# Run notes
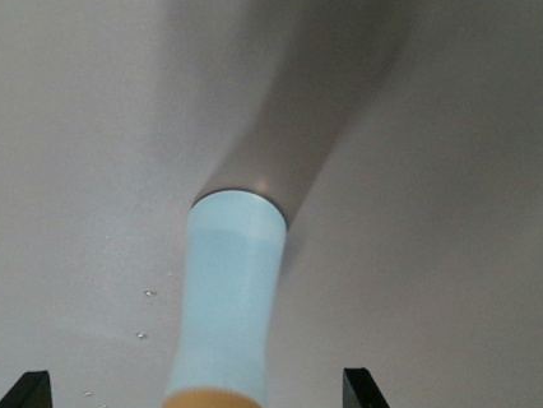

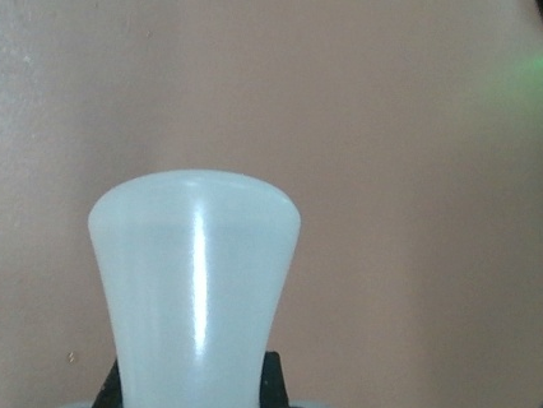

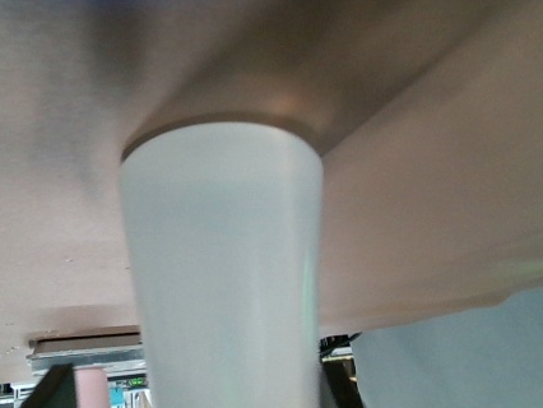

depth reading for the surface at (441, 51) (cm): 12.8
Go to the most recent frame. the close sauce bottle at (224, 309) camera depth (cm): 13.3
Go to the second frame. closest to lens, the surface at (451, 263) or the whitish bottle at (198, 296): whitish bottle at (198, 296)
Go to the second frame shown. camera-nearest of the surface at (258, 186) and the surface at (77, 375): surface at (258, 186)
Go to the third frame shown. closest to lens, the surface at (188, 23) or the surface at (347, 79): surface at (188, 23)
